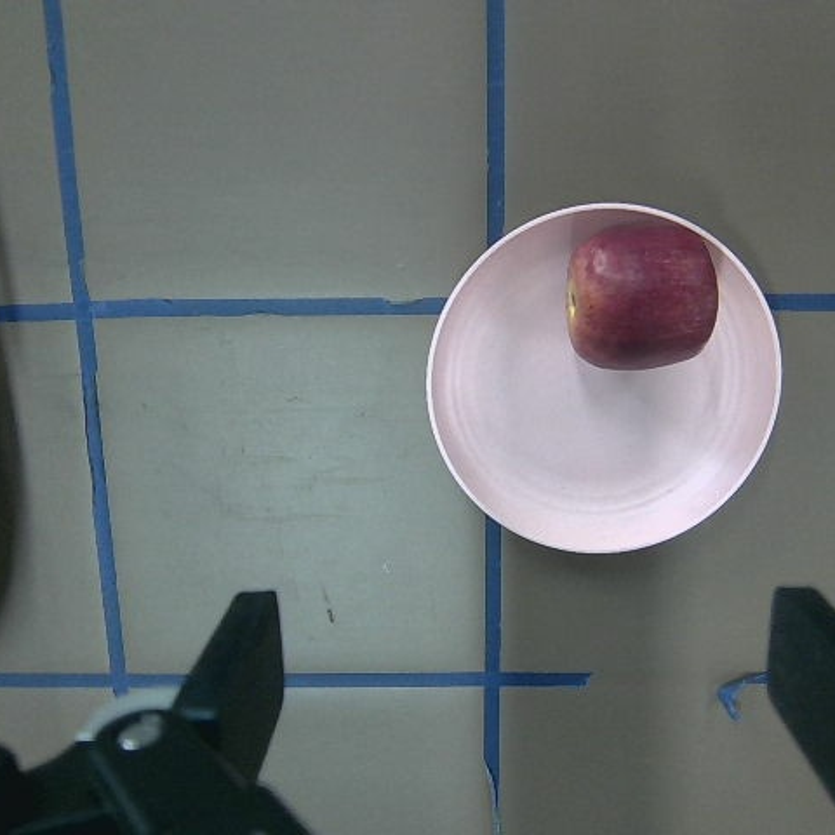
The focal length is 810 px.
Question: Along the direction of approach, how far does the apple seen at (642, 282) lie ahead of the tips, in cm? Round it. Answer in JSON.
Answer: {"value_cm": 24}

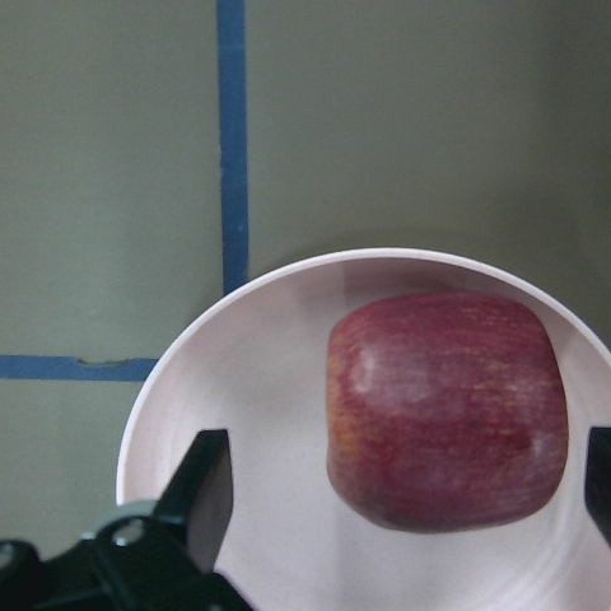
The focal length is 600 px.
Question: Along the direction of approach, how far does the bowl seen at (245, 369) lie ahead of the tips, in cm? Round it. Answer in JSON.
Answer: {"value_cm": 6}

